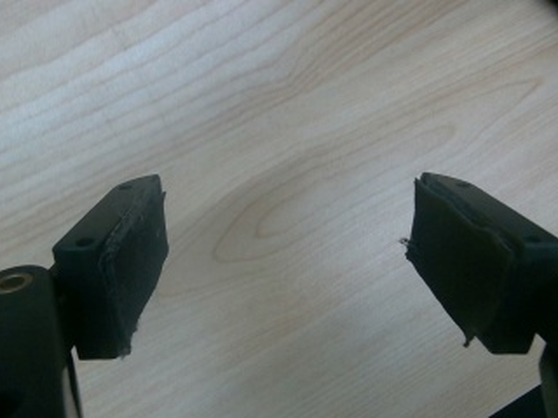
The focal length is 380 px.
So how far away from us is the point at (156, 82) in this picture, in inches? 7 in
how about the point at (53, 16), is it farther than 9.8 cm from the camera Yep
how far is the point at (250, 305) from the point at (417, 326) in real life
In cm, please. 8 cm
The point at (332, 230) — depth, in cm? 17 cm
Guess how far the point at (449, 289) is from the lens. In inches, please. 4 in
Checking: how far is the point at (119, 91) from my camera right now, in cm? 16 cm
